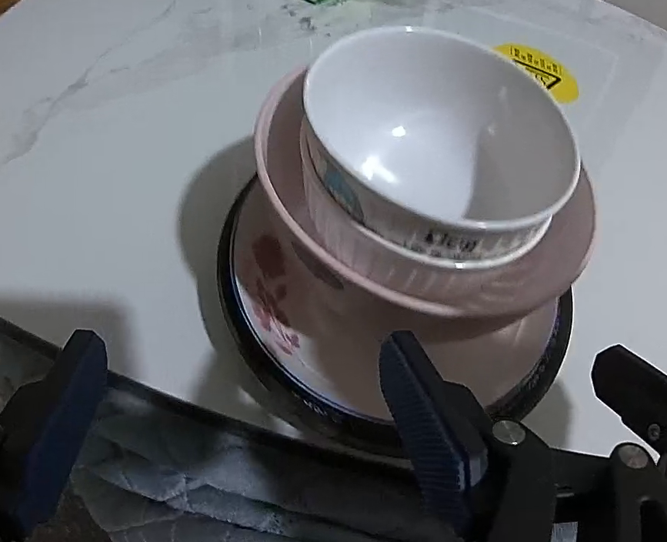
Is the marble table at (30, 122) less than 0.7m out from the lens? Yes.
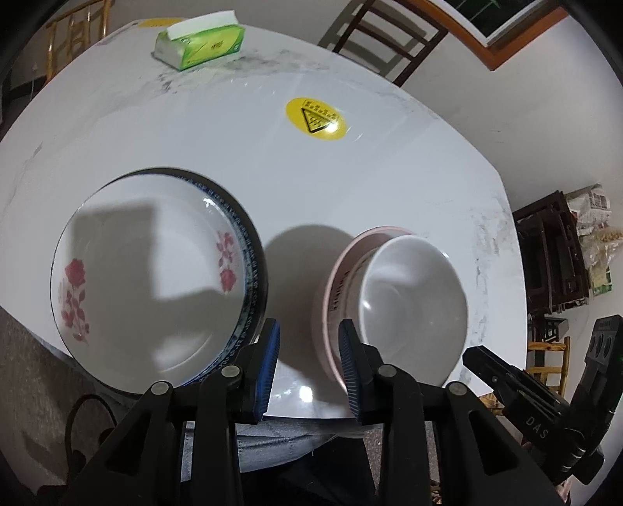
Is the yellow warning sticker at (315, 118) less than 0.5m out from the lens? Yes.
